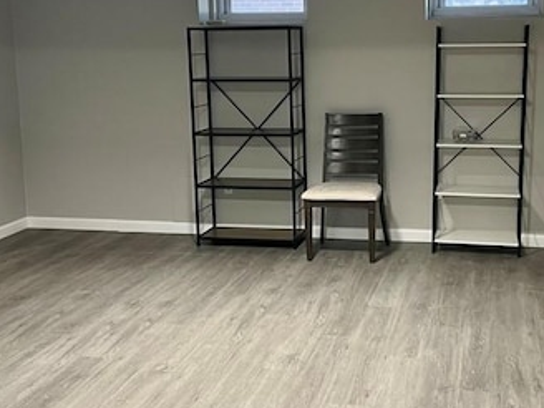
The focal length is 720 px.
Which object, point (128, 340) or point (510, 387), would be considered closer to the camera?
point (510, 387)

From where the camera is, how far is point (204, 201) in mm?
5964

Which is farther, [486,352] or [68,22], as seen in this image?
[68,22]

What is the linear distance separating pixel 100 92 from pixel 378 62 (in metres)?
2.29

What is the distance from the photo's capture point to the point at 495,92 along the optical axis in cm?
519

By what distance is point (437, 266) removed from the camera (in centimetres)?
497

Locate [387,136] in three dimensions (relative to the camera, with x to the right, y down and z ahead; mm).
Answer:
(882, -514, 5462)

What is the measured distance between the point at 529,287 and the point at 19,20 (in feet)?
14.6

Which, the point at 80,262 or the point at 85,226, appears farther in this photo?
the point at 85,226

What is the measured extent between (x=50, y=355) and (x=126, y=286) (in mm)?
1071

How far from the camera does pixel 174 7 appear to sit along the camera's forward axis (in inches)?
223

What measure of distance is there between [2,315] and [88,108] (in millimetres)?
2223

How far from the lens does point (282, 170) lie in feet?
18.9

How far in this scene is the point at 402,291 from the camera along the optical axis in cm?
450

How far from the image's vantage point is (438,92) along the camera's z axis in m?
5.23

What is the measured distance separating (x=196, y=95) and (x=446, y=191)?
2.12 metres

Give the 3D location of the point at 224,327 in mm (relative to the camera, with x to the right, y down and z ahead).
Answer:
(-251, 666, 4019)

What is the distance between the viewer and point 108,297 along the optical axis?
4563 millimetres

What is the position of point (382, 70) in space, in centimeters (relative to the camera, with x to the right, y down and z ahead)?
(83, -101, 537)

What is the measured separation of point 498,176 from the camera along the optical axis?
17.4ft

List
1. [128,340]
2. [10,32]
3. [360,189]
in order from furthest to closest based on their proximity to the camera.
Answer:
1. [10,32]
2. [360,189]
3. [128,340]

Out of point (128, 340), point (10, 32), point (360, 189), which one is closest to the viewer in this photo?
point (128, 340)

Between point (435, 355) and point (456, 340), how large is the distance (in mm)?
228
